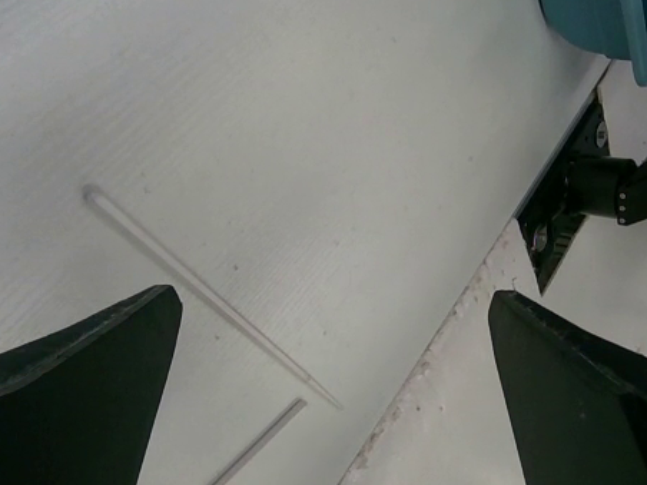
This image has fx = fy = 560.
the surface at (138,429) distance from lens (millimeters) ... 126
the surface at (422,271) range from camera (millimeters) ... 432
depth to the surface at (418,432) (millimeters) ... 467
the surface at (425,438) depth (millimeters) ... 478
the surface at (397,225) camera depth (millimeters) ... 399
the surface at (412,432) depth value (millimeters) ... 462
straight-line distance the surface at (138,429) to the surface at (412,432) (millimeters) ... 374
